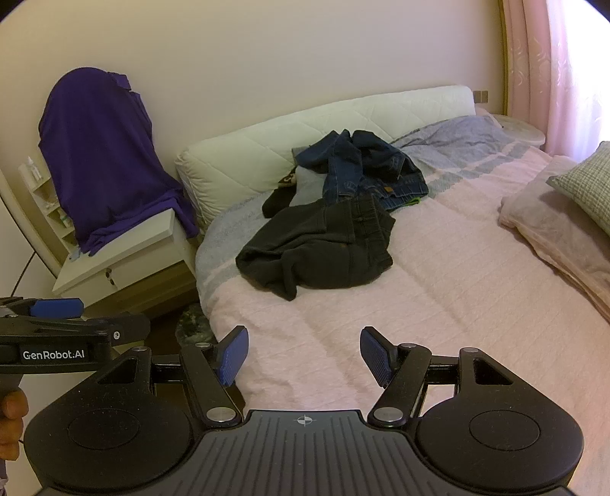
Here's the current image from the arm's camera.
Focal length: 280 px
Q1. Find which of the spot at (473, 233) and the spot at (374, 79) lies farther from the camera. Use a full sentence.
A1. Looking at the spot at (473, 233) and the spot at (374, 79), the one further back is the spot at (374, 79).

Q2. Find which of the spot at (169, 168) and the spot at (399, 297) lies farther from the camera. Use a full sentence.
A2. Looking at the spot at (169, 168) and the spot at (399, 297), the one further back is the spot at (169, 168).

Q3. Find which of the spot at (439, 180) and the spot at (322, 108) lies farther from the camera. Use a full sentence.
A3. Looking at the spot at (439, 180) and the spot at (322, 108), the one further back is the spot at (322, 108).

Q4. If you measured straight from the spot at (322, 108) to the spot at (374, 79) with a ruler, what would you get? Use a full sentence.
A4. The estimated distance from the spot at (374, 79) to the spot at (322, 108) is 33.9 cm.

Q5. What distance separates the spot at (473, 233) from the spot at (439, 180)? Use a full sentence.
A5. The distance separating the spot at (473, 233) and the spot at (439, 180) is roughly 26.9 cm.

Q6. How far back from the lens is the spot at (389, 87)? Use a full sentence.
A6. The distance between the camera and the spot at (389, 87) comes out to 111.4 cm.

